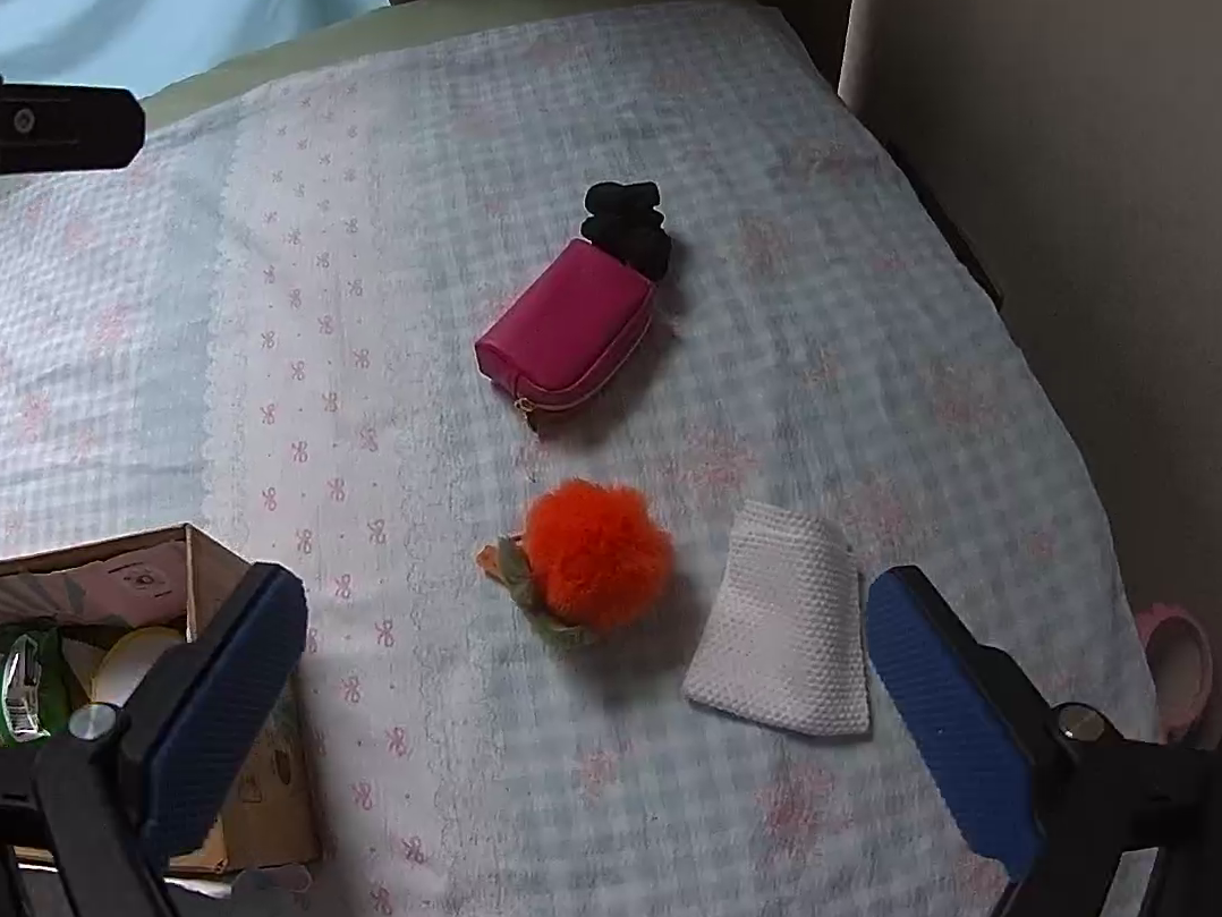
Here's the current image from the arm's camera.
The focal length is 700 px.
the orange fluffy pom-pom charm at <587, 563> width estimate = 3 inches
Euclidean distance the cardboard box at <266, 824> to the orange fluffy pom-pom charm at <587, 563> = 8 inches
